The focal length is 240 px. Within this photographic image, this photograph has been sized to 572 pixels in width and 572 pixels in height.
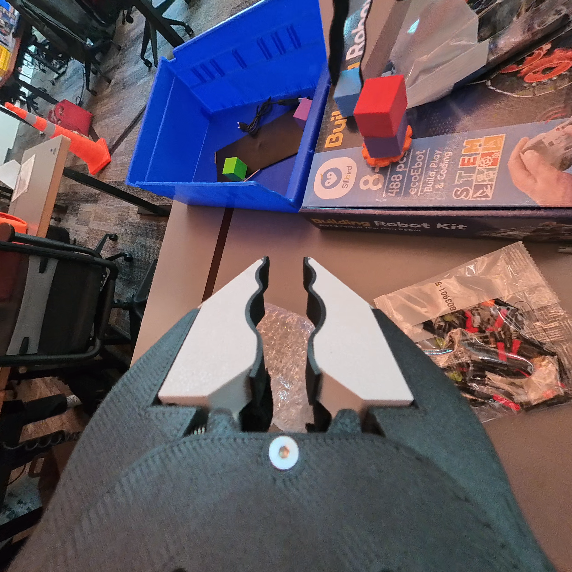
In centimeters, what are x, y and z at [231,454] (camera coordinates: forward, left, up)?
(4.9, 1.1, -3.4)

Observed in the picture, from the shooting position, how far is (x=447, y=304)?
21.6 centimetres

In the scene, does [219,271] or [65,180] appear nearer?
[219,271]

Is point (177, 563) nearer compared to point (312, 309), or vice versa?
point (177, 563)

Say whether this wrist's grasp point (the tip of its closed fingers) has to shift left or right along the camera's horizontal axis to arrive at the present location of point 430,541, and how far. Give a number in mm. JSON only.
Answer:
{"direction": "right", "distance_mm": 23}

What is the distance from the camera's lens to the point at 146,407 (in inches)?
2.41

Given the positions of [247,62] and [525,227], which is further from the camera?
[247,62]

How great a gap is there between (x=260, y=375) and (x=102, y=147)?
3428 millimetres

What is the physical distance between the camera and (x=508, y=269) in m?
0.201

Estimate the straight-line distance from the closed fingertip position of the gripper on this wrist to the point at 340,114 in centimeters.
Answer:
19.5

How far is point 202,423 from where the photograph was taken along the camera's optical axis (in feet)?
0.204

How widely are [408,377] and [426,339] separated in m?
0.182

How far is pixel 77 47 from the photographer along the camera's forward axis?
2517 mm

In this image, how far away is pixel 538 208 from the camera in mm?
160

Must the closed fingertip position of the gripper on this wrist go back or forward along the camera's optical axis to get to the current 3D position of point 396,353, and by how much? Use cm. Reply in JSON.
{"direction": "back", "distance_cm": 7.6}

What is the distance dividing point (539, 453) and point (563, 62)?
0.903 feet

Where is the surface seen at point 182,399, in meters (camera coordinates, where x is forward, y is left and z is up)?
(0.063, 0.027, -0.030)

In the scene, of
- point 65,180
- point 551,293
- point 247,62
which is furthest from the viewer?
point 65,180

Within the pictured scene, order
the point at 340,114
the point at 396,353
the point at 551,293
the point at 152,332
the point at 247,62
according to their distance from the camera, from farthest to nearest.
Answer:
the point at 152,332 > the point at 247,62 > the point at 340,114 > the point at 551,293 > the point at 396,353

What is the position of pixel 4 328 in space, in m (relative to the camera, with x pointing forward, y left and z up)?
(0.910, 1.066, -0.161)

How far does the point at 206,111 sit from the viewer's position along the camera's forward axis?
0.450 m

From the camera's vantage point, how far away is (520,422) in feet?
0.613

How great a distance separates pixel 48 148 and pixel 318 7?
1590 millimetres

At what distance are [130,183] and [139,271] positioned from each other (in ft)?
5.799

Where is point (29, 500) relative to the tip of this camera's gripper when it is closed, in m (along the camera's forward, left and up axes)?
(1.642, 1.919, -1.618)

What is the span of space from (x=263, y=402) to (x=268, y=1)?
0.442 metres

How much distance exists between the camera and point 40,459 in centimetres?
169.2
